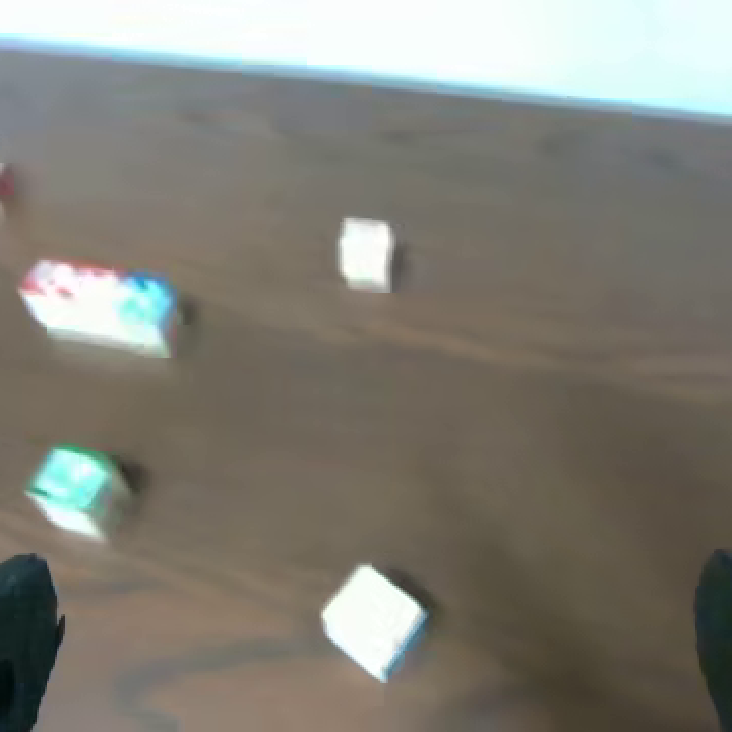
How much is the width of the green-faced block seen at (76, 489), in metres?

0.045

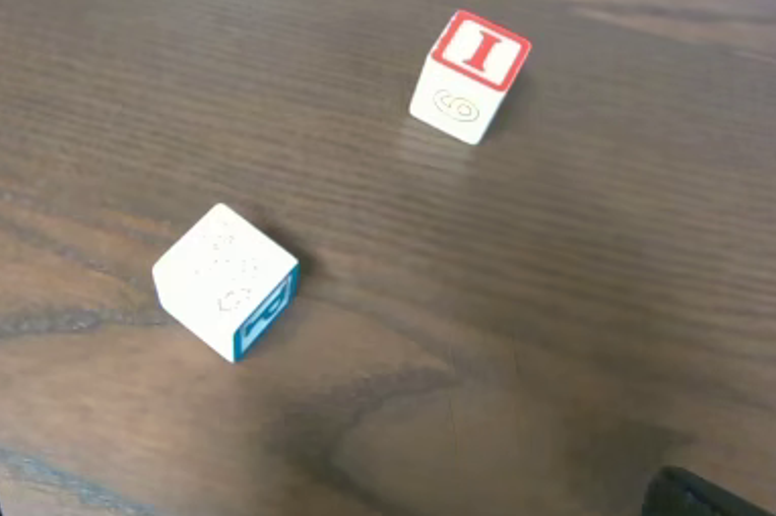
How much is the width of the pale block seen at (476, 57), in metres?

0.029

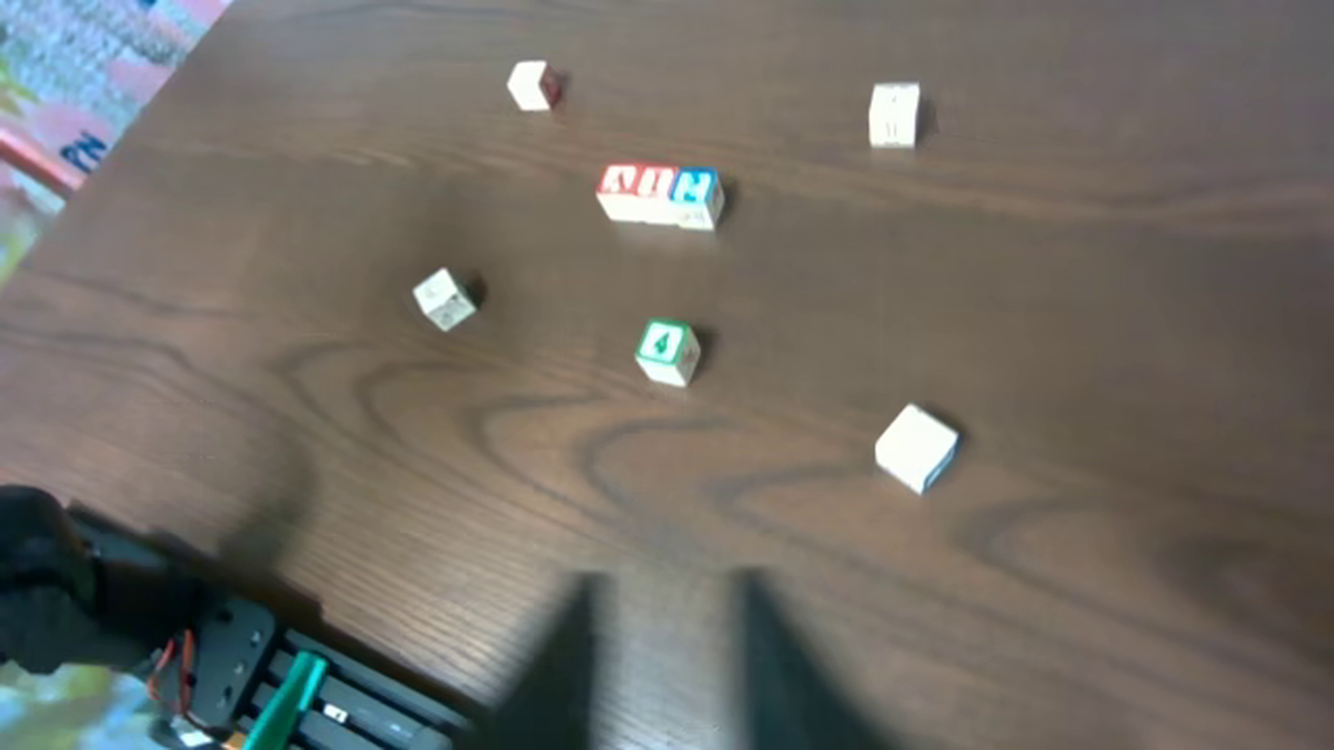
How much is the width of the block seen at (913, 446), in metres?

0.033

